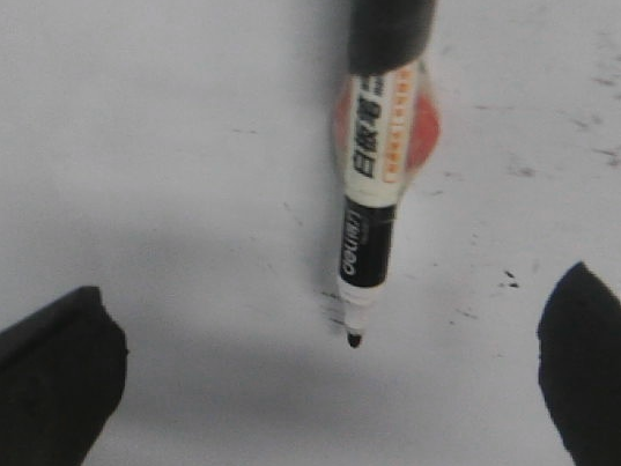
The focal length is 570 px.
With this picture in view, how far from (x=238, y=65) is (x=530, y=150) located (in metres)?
0.088

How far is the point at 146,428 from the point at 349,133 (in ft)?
0.646

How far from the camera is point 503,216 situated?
0.566 feet

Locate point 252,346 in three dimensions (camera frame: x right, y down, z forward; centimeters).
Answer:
(-2.3, 4.5, 23.1)

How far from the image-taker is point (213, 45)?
6.52 inches

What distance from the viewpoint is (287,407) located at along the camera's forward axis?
0.809 feet

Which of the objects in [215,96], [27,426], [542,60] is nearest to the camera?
[27,426]

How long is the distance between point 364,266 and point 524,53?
72 millimetres

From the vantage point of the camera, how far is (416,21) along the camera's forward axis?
0.414 feet

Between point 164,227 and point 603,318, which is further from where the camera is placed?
point 164,227

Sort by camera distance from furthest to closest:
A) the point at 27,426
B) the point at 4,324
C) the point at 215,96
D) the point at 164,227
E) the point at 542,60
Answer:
the point at 4,324, the point at 164,227, the point at 215,96, the point at 542,60, the point at 27,426

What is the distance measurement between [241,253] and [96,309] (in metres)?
0.114

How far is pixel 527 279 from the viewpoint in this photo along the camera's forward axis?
182mm

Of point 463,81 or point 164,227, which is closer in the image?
point 463,81

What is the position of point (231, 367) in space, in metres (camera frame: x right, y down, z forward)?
(-0.032, 0.055, 0.241)

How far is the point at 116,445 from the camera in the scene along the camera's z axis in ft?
0.957

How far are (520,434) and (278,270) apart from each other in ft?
0.371

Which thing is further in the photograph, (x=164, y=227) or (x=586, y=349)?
(x=164, y=227)

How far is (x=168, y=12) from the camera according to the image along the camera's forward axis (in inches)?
6.43

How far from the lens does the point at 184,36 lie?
0.545ft

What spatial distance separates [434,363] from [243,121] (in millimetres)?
112

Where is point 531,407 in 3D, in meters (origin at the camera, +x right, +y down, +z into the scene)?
(0.082, 0.064, 0.212)

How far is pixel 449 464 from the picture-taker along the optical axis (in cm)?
24.0
